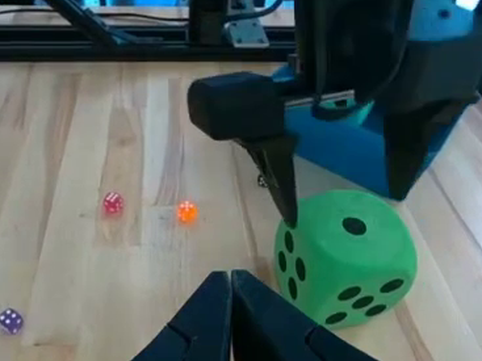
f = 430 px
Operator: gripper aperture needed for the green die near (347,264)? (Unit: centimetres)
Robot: approx. 10.1 cm
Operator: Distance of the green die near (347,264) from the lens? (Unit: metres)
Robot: approx. 0.278 m
